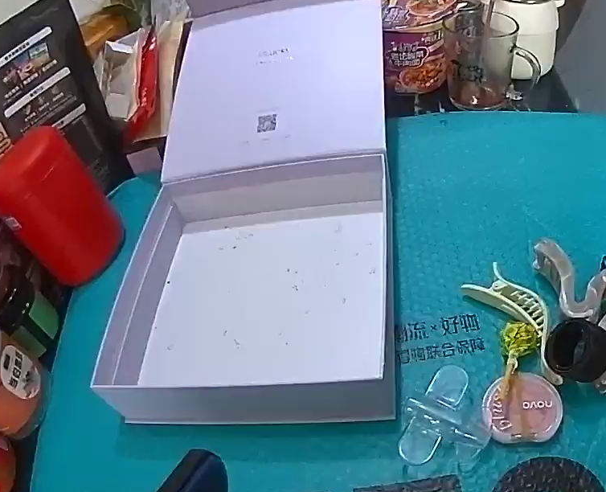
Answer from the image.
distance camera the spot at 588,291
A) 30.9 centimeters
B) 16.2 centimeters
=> A) 30.9 centimeters
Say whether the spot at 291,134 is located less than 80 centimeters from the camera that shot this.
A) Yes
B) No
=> A) Yes
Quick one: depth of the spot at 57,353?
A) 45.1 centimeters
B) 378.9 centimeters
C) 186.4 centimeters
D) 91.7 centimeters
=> A) 45.1 centimeters
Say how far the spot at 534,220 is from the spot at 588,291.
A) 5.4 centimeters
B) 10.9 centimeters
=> B) 10.9 centimeters
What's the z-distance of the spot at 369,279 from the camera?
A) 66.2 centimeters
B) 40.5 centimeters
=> B) 40.5 centimeters
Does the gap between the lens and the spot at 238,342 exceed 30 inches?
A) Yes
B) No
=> B) No
